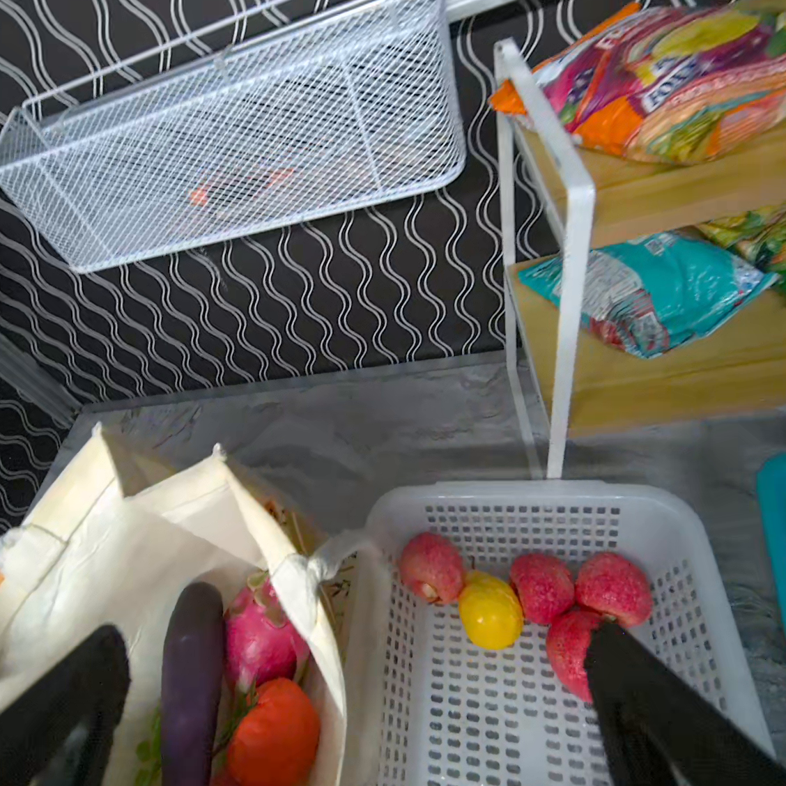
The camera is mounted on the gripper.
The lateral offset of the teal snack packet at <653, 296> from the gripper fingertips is 9.6 inches to the right.
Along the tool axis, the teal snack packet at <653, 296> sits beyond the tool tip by 12.0 inches.
